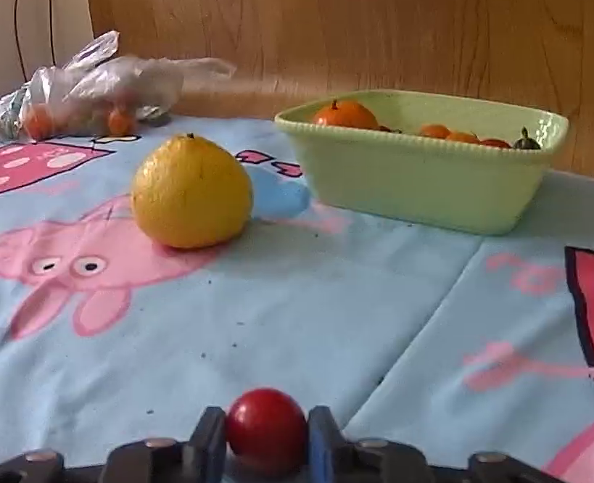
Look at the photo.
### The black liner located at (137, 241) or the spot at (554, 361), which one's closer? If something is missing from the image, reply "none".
none

### what depth is the spot at (415, 406) at
Give it in mm. A rough figure will do. Say it as you would aloud.
one hundred forty-one millimetres

### Where in the image can you see a red tomato? If something is missing from the image, reply "none".
(265, 426)

